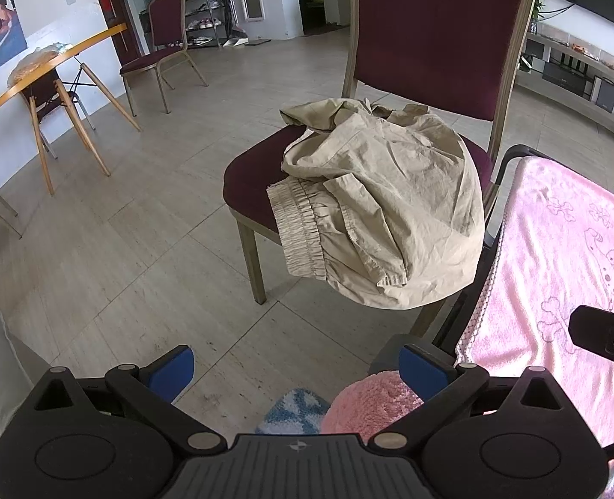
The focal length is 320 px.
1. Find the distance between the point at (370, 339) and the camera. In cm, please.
71.3
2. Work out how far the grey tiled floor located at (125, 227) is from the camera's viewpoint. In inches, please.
42.9
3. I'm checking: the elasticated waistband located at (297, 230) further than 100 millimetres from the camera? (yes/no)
Yes
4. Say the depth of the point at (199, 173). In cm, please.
125.6
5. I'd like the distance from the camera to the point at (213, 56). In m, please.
2.827
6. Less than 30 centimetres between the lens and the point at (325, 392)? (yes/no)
No
